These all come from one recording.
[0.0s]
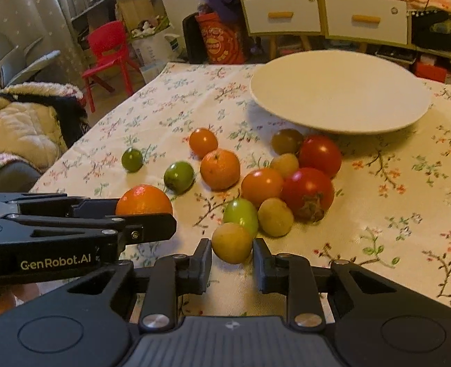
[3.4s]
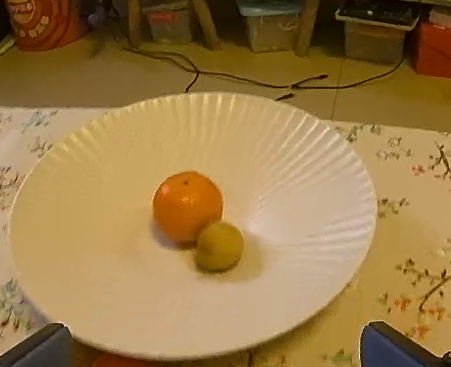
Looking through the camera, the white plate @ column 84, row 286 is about 25.2 centimeters away.
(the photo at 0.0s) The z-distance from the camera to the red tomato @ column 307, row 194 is 17.3 centimeters.
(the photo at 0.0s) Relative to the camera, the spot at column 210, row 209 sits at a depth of 22.3 centimeters.
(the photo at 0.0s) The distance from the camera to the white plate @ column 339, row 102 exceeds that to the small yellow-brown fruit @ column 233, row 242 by 14.5 centimeters.
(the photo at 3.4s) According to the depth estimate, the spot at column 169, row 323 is 23.1 centimeters from the camera.
